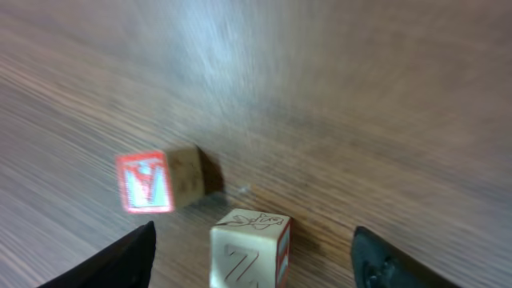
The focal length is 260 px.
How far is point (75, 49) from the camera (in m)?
0.175
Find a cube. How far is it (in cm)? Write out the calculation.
Pixel: (158, 174)
Endpoints: (119, 187), (202, 175)
Size in pixels = √((202 - 119)² + (187 - 175)²) = 84 px
True size ≈ 4.2 cm
Distance from the camera = focal length · true size / size in pixels = 260 · 4.2 / 84 = 13.0 cm
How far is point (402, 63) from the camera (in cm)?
11.3
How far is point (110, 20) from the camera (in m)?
0.164
